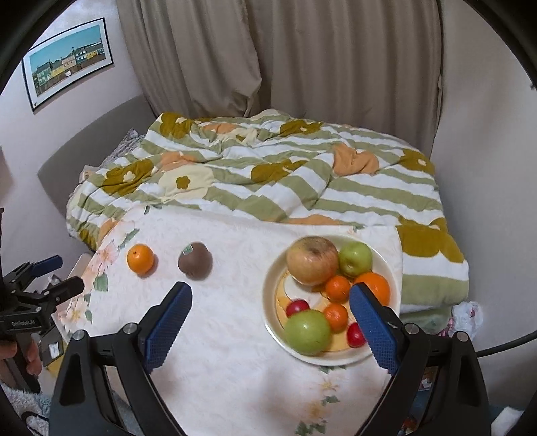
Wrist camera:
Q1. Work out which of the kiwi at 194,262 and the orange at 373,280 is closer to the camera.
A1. orange

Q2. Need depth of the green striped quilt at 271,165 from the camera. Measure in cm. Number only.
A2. 78.0

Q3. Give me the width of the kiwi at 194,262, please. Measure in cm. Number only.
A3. 6.1

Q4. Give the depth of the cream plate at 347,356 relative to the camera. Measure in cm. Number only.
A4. 20.3

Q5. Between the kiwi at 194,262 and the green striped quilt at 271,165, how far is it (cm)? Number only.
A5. 57.1

